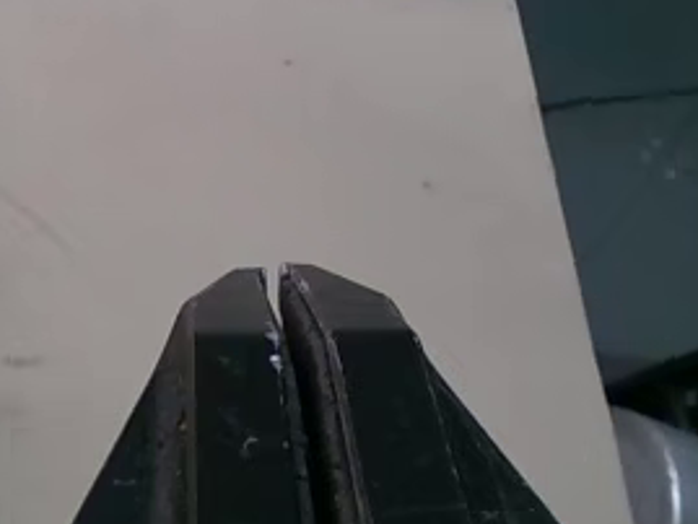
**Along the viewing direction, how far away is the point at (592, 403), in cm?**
around 22.8 centimeters

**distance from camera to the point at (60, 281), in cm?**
around 19.6 centimeters

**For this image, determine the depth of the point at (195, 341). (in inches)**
around 3.0 inches

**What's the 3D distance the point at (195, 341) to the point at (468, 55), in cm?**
around 21.9 centimeters

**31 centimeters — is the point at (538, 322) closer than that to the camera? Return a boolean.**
true

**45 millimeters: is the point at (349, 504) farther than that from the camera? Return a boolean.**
true

